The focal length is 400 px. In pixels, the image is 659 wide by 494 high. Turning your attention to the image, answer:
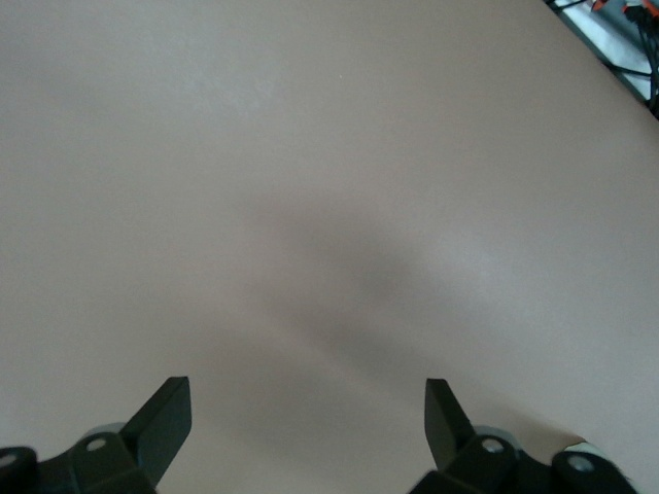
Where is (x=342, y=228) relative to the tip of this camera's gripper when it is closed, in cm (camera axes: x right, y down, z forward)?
(2.2, -8.9, 31.8)

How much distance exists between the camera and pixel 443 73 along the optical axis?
45.1cm

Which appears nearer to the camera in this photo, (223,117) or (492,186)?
(223,117)

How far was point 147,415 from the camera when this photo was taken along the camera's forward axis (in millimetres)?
121

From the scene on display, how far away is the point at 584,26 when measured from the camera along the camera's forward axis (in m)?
0.46

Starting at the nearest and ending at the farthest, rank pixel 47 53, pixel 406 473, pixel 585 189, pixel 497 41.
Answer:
pixel 47 53 → pixel 497 41 → pixel 585 189 → pixel 406 473

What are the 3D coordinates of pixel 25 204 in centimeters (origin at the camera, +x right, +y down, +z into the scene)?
(-33.9, -5.2, 43.6)

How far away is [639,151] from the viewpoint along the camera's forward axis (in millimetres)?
499

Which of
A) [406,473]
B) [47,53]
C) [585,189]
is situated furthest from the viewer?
[406,473]

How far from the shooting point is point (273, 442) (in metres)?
0.54

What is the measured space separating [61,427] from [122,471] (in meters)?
0.54

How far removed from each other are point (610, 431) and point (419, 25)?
0.64 metres

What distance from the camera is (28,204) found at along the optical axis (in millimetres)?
436

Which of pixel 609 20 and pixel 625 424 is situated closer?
pixel 609 20

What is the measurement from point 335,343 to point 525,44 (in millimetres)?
422

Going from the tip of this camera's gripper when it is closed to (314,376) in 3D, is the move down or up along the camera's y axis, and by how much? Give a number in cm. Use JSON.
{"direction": "down", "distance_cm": 10.2}

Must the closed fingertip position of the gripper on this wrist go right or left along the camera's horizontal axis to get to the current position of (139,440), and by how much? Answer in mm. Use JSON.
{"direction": "left", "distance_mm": 45}

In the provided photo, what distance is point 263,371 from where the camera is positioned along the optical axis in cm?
51.5

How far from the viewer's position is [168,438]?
0.13 metres

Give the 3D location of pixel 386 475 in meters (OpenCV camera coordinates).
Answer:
(0.078, 0.327, 0.576)

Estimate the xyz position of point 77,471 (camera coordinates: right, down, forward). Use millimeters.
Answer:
(-62, 53, 96)

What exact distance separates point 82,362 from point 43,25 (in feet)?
1.23

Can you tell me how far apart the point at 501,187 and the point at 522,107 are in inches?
3.77

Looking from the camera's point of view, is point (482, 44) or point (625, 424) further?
point (625, 424)

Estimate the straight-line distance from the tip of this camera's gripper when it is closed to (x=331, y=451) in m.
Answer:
0.45

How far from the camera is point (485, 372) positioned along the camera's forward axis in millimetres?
553

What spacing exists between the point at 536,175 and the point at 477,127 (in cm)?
10.1
